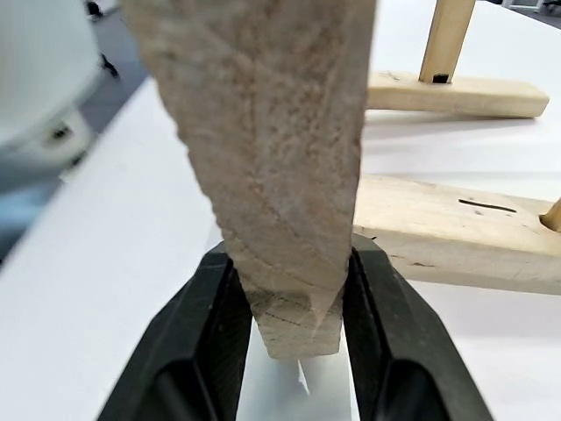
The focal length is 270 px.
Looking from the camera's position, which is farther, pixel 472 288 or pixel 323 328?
pixel 472 288

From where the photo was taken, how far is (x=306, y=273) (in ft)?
0.21

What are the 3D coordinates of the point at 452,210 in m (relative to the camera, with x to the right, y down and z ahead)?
(0.077, -0.006, 0.127)

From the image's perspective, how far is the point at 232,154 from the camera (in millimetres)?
51

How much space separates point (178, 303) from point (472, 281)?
135 mm

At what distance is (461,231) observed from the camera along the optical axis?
11.8cm

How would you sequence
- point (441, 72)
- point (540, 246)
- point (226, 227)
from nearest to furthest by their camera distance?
point (226, 227) < point (540, 246) < point (441, 72)

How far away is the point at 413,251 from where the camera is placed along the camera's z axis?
0.401 feet

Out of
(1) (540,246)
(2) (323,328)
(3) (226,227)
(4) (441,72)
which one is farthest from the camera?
(4) (441,72)

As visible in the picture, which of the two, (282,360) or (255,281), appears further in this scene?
(282,360)

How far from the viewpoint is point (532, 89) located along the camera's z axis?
234mm

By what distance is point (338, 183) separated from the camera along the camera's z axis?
0.179 feet

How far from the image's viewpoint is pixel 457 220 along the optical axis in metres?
0.12

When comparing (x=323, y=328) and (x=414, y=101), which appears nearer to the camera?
(x=323, y=328)

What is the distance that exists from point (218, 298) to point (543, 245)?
14.0 centimetres

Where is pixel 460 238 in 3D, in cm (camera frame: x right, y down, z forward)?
(7.3, 0.6, 11.5)

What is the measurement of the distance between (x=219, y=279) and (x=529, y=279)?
14.4 cm

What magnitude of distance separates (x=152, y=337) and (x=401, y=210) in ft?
0.36

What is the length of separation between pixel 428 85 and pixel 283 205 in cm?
24.3

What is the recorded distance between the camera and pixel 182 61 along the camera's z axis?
0.04 meters

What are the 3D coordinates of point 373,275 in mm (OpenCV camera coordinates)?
(20, 13, 64)

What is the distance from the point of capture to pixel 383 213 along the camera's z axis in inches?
4.84

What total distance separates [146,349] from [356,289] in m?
0.05
